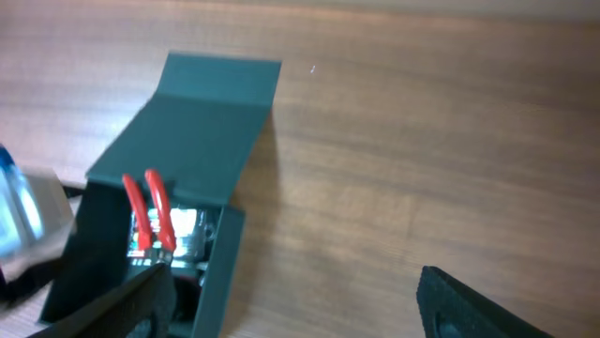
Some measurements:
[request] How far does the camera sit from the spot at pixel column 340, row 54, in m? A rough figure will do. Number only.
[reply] 0.47
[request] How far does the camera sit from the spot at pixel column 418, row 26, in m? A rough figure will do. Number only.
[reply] 0.47
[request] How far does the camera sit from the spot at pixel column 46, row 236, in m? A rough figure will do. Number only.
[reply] 0.18
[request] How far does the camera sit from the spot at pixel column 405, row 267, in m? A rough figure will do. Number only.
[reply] 0.38
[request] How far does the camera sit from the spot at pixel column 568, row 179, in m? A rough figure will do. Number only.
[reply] 0.38
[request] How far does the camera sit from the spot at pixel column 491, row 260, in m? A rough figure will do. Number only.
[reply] 0.37
